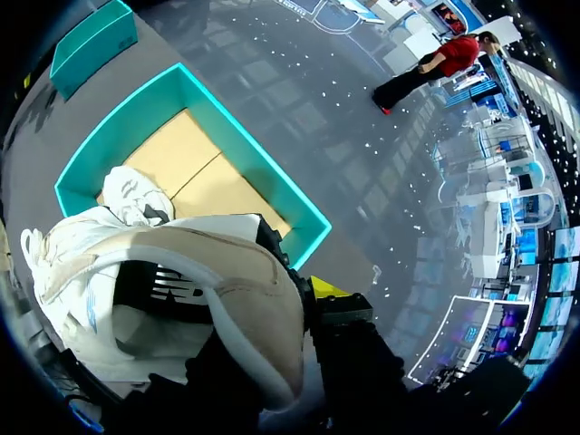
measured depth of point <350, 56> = 0.557 metres
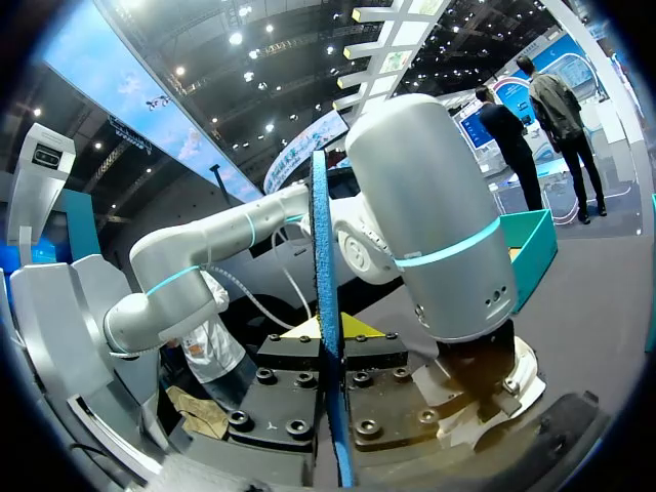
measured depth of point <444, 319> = 0.132 metres
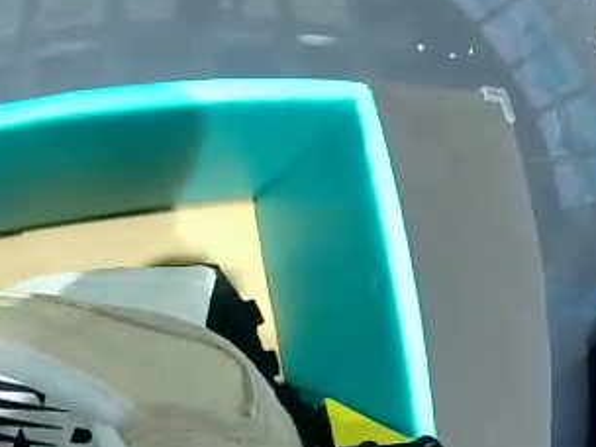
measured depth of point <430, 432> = 0.125 metres
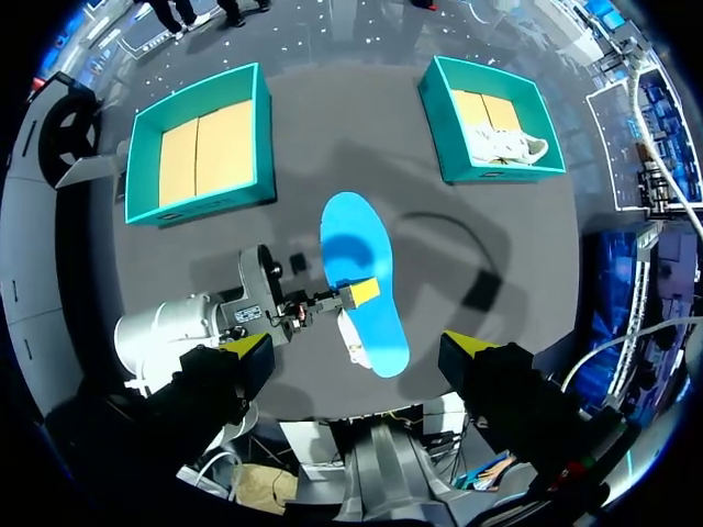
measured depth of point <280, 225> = 0.511 metres
